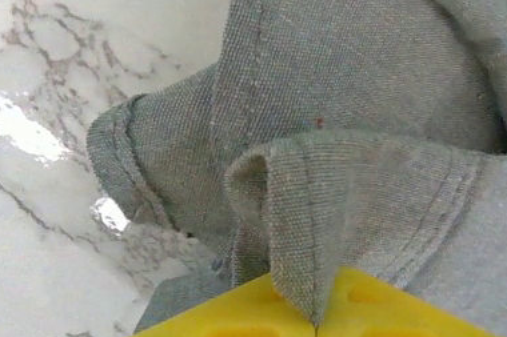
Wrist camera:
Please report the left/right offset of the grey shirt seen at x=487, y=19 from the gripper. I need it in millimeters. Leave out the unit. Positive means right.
39
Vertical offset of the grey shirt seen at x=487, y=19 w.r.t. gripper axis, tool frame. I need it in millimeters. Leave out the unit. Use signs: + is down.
-37
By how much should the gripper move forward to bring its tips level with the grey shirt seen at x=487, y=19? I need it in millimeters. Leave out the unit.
51
